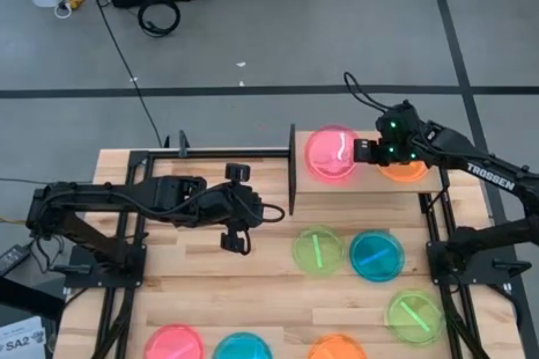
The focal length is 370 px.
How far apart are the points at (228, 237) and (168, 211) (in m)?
0.176
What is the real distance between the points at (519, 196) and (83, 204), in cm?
77.6
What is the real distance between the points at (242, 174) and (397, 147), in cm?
36.6
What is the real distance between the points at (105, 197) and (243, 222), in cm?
24.4
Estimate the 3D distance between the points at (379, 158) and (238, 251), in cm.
41.2
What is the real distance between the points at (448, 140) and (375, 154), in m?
0.197
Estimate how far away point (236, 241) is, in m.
0.753
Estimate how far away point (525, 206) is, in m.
0.683
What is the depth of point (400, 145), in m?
0.833
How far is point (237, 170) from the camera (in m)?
0.735
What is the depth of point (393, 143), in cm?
85.4
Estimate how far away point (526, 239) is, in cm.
74.4
